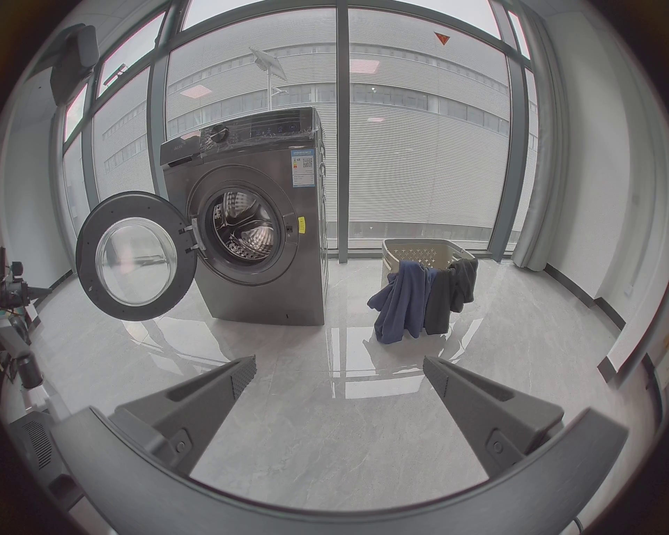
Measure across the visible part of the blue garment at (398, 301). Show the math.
True size ≈ 21.0 cm
Edge pixels: (373, 295), (425, 309)
Size in pixels = √((425 - 373)² + (309 - 295)²) = 54 px
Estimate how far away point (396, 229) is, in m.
1.417
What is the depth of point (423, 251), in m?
0.860
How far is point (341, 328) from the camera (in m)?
0.816
